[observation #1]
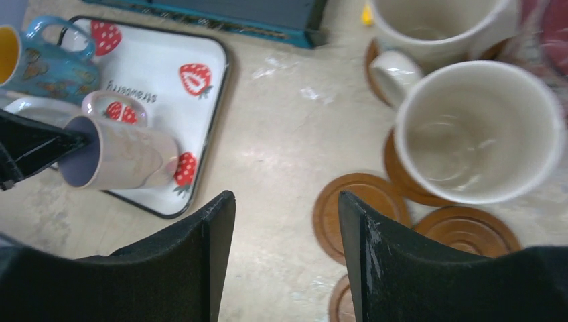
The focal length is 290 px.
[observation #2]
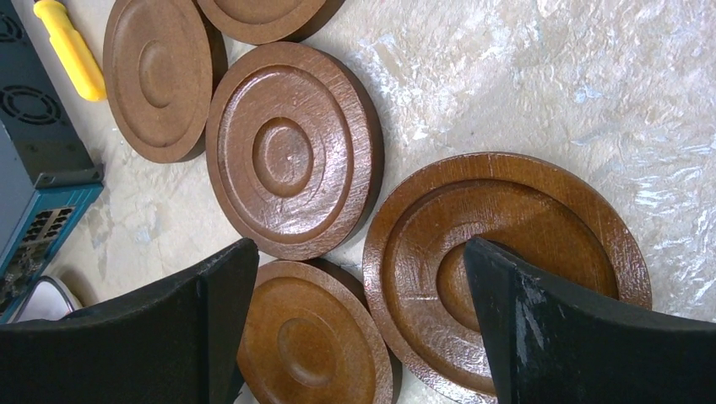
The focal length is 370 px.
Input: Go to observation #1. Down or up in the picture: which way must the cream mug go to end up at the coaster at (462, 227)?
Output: down
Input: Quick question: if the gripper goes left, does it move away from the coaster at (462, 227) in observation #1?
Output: yep
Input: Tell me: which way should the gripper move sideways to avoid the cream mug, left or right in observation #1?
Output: left
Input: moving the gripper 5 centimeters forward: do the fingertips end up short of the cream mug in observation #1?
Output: yep
